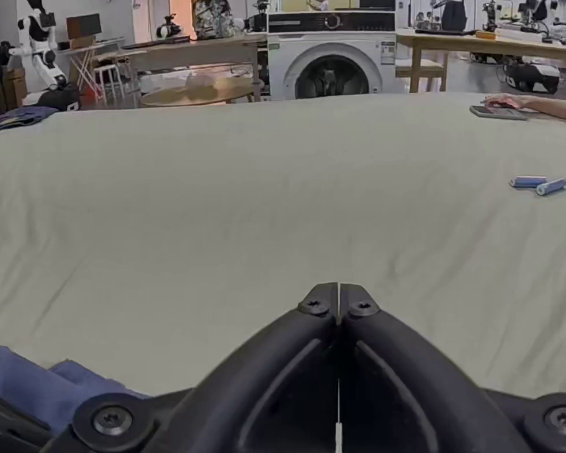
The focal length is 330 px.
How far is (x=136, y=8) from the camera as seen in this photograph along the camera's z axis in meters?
4.802

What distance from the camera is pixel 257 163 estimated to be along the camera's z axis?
587mm

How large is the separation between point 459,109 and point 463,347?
732 mm

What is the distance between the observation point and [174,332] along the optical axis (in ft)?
1.002

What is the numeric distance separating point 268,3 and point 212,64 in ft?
4.564

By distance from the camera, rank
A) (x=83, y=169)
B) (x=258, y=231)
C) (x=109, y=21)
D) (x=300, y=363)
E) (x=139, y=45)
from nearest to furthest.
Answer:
(x=300, y=363), (x=258, y=231), (x=83, y=169), (x=139, y=45), (x=109, y=21)

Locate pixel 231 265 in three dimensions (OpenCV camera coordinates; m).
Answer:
(-0.059, 0.046, 0.377)

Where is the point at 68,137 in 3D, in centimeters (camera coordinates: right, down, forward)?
(-61.9, -20.8, 79.5)

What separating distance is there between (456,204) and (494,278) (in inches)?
5.85

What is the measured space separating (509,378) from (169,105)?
1762mm

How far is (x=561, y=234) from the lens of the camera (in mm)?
322

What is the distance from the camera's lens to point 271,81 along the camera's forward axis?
1.395 m

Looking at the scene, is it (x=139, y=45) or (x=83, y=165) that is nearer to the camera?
(x=83, y=165)

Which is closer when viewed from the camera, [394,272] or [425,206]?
[394,272]

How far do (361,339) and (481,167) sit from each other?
1.738ft

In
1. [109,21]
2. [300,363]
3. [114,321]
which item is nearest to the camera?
[300,363]

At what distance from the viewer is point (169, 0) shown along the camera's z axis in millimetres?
5162

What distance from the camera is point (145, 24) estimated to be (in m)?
5.170

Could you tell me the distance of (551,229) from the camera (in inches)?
13.18

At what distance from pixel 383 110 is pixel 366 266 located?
579 millimetres

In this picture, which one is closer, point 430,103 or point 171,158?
point 171,158

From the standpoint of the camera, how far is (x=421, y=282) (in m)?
0.321

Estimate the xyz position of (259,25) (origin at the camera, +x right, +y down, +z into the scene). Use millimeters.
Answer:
(-248, -1640, 2369)
